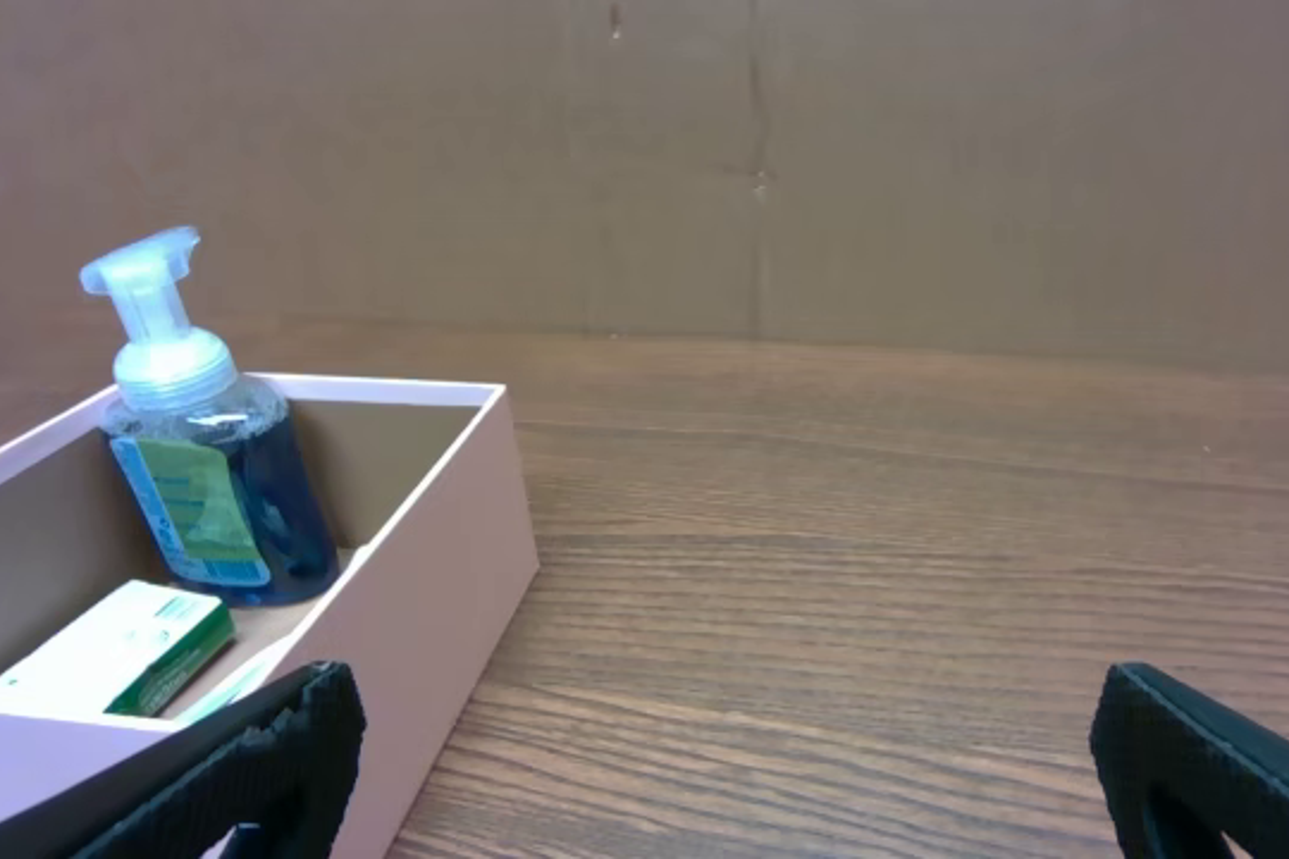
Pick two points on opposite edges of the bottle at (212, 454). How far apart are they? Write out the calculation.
Physical span ≈ 16.8 cm
Endpoints: (115, 254), (284, 601)
Span in pixels = √((284 − 115)² + (601 − 254)²) = 386 px
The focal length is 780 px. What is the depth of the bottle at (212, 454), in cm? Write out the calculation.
Depth = focal length × physical span ÷ span in pixels = 780 × 16.8 ÷ 386 = 33.9 cm
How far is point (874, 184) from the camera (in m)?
0.558
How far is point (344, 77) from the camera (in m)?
0.591
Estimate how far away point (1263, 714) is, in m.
0.303
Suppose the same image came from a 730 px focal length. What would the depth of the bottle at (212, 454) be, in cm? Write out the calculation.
Depth = focal length × physical span ÷ span in pixels = 730 × 16.8 ÷ 386 = 31.8 cm
